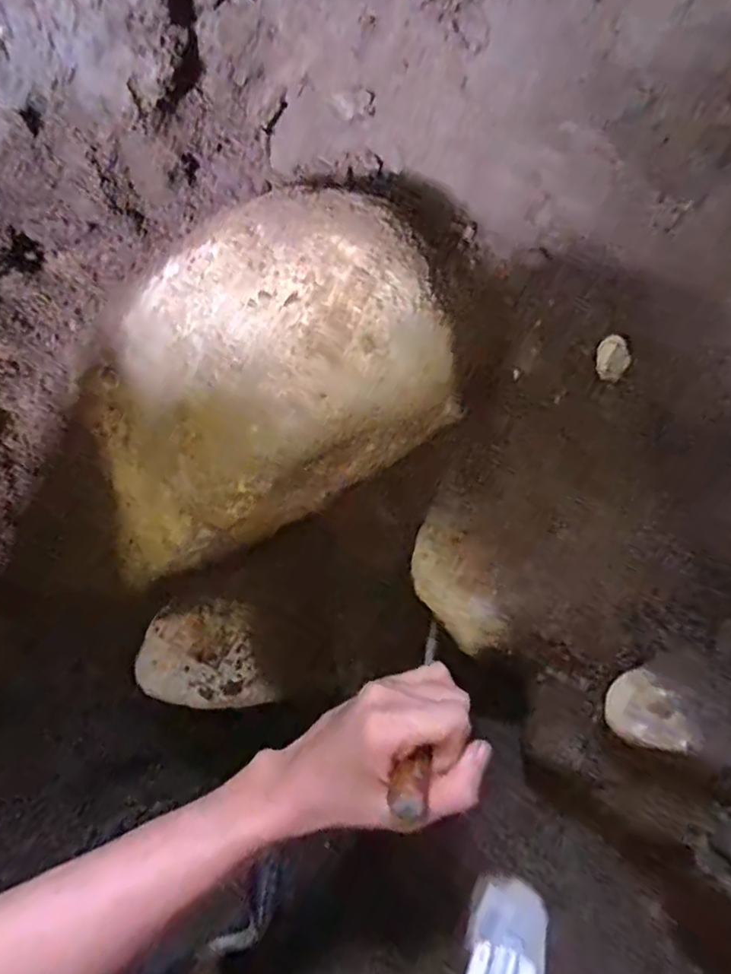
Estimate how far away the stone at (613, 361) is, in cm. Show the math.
Endpoints: (613, 334), (613, 383)
Real size ~ 3.6 cm
Size in the image = 383 - 334 = 49 px
Focal length ~ 600 px
Distance = focal length * real size / size in the image = 600 * 3.6 / 49 = 44.1 cm
